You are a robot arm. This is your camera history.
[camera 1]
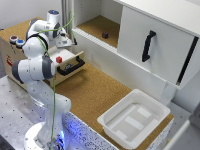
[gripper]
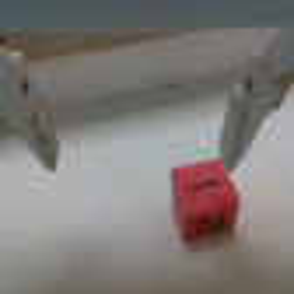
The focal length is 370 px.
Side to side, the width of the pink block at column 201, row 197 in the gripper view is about four centimetres.
